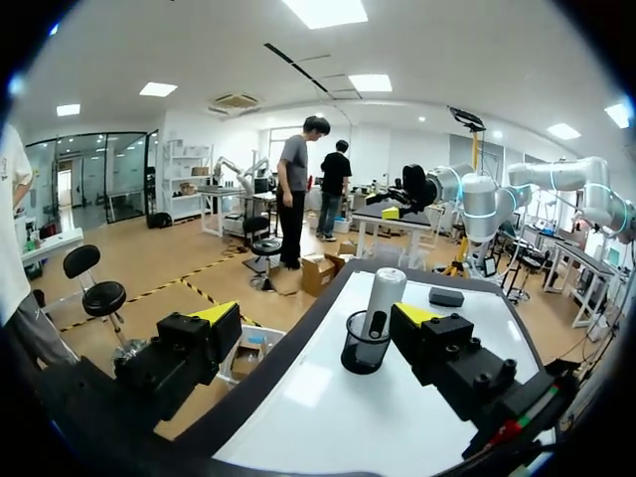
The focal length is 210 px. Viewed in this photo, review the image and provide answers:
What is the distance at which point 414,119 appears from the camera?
3763 mm

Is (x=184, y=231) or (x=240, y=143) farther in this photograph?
(x=240, y=143)

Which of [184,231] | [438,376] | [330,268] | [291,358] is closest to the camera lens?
[438,376]

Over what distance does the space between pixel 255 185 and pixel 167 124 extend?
3.307 meters

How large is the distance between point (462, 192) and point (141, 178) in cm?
660.0

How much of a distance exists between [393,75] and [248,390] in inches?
130.60

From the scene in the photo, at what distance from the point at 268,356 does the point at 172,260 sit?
8.649ft

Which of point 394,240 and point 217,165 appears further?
point 394,240

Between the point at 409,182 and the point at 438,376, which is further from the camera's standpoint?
the point at 409,182

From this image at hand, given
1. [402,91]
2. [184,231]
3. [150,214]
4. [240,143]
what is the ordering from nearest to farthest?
[402,91]
[184,231]
[150,214]
[240,143]

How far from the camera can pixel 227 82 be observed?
103.67 inches

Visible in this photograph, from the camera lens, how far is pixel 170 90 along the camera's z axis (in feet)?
7.911

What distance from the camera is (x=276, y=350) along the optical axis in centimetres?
36.4

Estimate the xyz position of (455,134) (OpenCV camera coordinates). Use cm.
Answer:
(332.5, -236.5, 387.0)

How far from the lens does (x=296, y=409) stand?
0.766 feet

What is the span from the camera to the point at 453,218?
13.207ft

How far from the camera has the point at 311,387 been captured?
28.1cm

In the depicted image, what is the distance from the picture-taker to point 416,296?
22.55 inches

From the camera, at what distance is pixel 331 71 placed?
2.319 metres

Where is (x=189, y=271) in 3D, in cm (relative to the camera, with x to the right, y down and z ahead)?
(-148.3, 45.3, 207.2)

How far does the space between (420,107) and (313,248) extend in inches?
126.58

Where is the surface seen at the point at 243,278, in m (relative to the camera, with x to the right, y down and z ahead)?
(-0.791, 0.495, 2.118)

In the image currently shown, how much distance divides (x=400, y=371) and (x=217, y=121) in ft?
19.685
